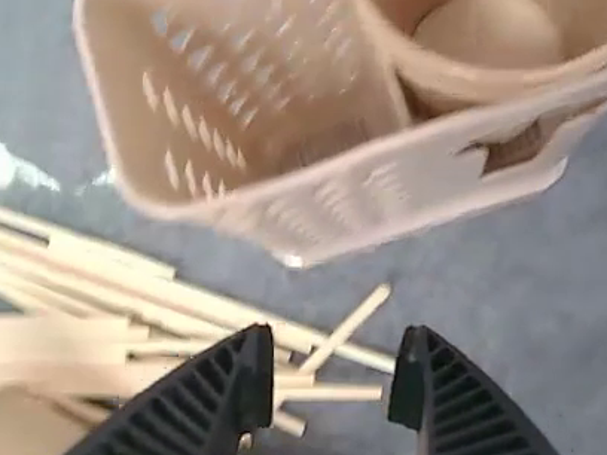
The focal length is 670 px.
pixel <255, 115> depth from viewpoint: 11.4 in
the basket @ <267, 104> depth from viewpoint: 11.3 in
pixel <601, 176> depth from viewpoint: 12.0 in
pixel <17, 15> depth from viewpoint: 14.8 in
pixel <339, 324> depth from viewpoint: 12.3 in
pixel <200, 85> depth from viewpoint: 9.7 in
